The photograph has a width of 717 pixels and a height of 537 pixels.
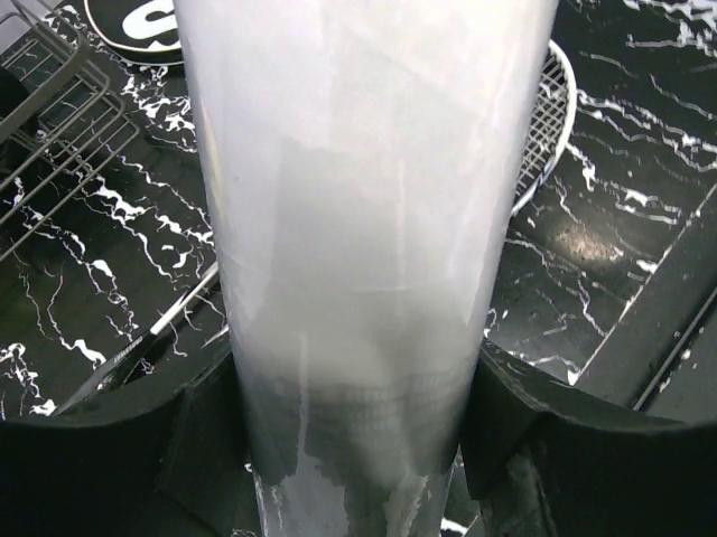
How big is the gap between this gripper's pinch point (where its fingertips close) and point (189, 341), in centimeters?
24.9

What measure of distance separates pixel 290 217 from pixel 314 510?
0.240 ft

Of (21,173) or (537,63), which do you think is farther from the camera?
(21,173)

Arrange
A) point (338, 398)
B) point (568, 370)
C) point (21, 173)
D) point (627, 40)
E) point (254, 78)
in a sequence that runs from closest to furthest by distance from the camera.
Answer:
point (254, 78) → point (338, 398) → point (568, 370) → point (627, 40) → point (21, 173)

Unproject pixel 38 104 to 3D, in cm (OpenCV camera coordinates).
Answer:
(-23.5, -12.3, 31.5)

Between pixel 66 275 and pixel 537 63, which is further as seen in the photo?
pixel 66 275

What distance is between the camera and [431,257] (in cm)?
7.3

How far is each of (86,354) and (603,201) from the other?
0.438 m

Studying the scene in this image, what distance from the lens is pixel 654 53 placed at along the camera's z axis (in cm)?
37.1

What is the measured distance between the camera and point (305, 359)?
8.1cm

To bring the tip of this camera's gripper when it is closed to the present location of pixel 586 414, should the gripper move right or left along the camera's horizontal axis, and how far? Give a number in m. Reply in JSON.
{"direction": "right", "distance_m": 0.040}

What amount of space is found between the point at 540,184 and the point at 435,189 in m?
0.312

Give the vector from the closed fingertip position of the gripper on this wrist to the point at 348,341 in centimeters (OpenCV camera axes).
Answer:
(0.0, -0.7, -7.2)

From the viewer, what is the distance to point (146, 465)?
62 millimetres

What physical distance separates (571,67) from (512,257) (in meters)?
0.189

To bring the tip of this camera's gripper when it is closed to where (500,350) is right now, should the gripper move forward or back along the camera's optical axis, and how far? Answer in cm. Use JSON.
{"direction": "back", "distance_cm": 3.6}

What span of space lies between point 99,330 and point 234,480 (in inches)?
12.71

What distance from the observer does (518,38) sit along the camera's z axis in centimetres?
6.2

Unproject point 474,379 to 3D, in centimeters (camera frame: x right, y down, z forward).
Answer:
(2.9, 2.8, 11.2)

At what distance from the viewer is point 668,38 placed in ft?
1.225

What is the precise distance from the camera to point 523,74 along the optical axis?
66mm

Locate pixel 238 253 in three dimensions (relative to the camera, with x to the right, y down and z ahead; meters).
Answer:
(-0.022, -0.003, 0.078)

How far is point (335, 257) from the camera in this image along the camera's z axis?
70mm

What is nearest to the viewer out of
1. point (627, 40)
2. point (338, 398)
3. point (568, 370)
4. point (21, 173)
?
point (338, 398)

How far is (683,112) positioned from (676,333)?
7.22 inches

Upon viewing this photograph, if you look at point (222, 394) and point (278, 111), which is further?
point (222, 394)

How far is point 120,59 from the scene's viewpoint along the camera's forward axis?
48.0 cm
